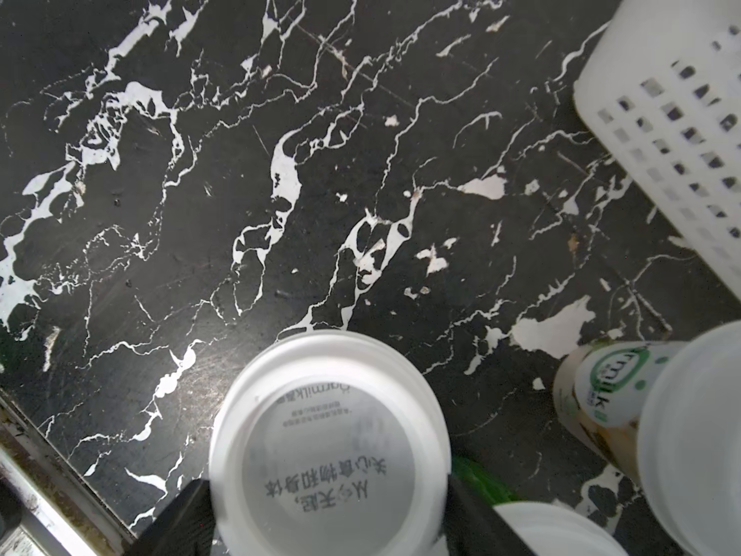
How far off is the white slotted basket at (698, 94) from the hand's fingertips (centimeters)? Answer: approximately 16.7 centimeters
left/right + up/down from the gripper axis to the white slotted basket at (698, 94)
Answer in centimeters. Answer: right: 12.0 centimeters and up: 9.6 centimeters
